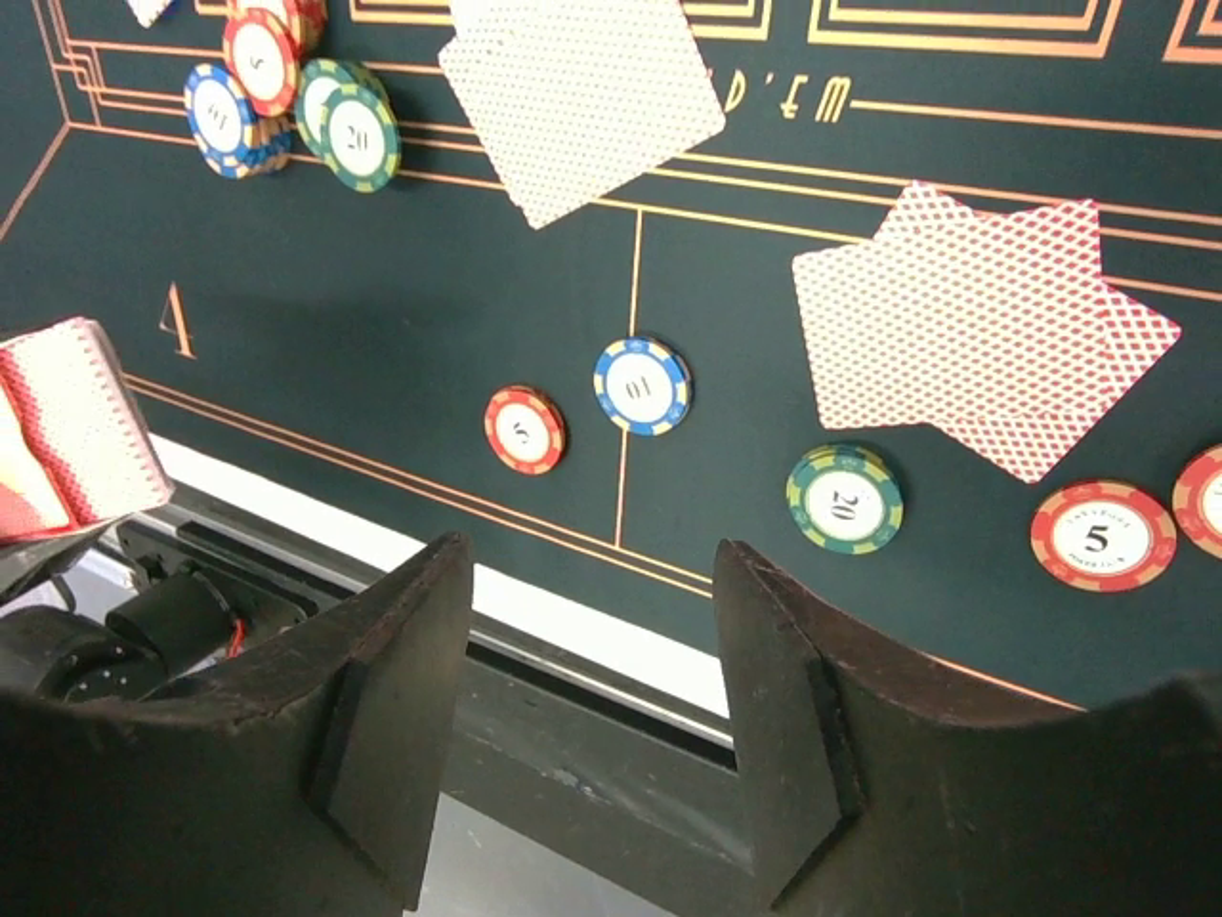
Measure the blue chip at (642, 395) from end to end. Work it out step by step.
Real size: about 4.0 cm
Edge pixels: (642, 337), (642, 436)
Apparent size = 436 - 337 = 99 px
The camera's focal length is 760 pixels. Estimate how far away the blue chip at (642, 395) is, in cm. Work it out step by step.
Distance = focal length * real size / apparent size = 760 * 4.0 / 99 = 30.7 cm
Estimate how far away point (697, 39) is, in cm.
23.8
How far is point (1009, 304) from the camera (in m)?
0.227
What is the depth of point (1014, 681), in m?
0.277
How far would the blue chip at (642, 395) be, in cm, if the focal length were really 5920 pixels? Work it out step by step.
Distance = focal length * real size / apparent size = 5920 * 4.0 / 99 = 239.2 cm
